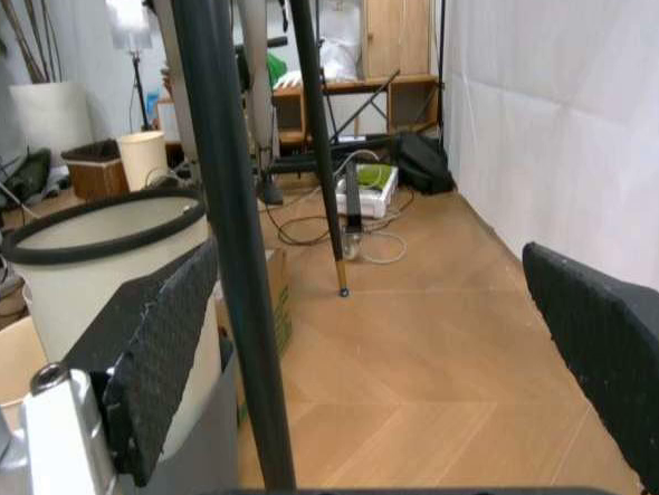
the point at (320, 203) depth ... 6.2 ft
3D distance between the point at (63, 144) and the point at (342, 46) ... 6.4 ft
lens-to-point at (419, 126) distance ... 7.5 ft
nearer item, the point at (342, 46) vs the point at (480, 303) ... the point at (480, 303)
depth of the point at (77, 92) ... 8.0 ft
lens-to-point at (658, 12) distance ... 1.9 ft
